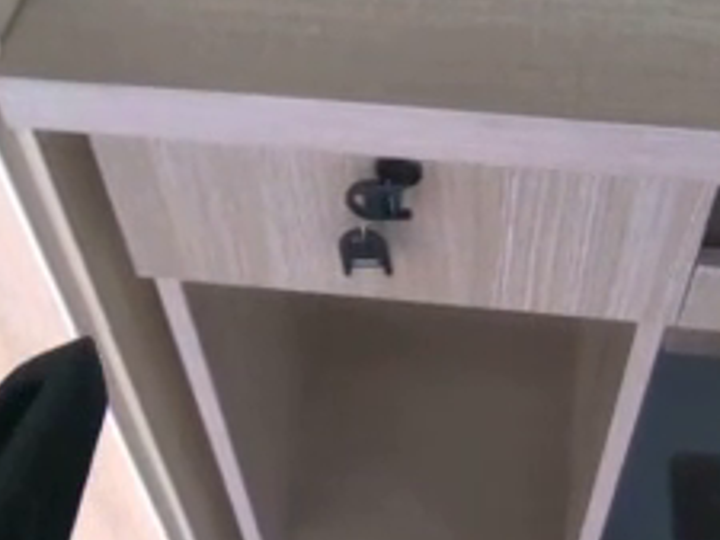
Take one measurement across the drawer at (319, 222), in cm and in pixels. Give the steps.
Physical size ≈ 28.7 cm
Endpoints: (117, 206), (691, 254)
Size in the image = √((691 - 117)² + (254 - 206)²) = 576 px
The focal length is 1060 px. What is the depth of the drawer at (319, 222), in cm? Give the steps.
Distance = focal length × physical size / size in the image = 1060 × 28.7 / 576 = 52.8 cm
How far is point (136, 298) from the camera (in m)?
0.632
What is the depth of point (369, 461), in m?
1.019
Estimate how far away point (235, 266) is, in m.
0.560
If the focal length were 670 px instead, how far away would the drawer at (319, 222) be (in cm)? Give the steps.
Distance = focal length × physical size / size in the image = 670 × 28.7 / 576 = 33.4 cm
